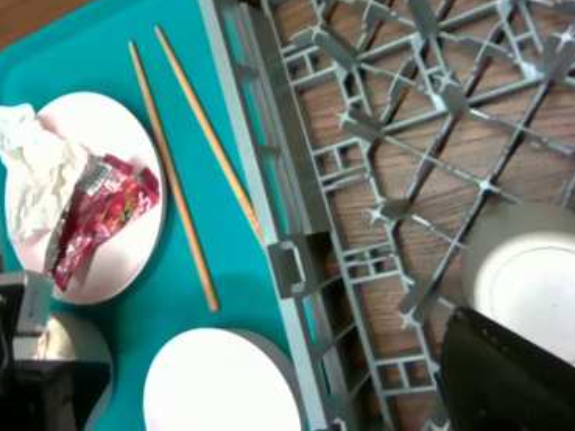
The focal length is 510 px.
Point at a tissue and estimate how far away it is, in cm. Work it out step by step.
Position in the image: (42, 157)
Opposite edges: (20, 106), (57, 221)
Apparent size = √((57 − 20)² + (221 − 106)²) = 121 px
Real size ≈ 11.4 cm
Depth = focal length × real size ÷ apparent size = 510 × 11.4 ÷ 121 = 48.0 cm
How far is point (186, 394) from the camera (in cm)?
36.5
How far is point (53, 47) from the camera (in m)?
0.504
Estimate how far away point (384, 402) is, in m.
0.317
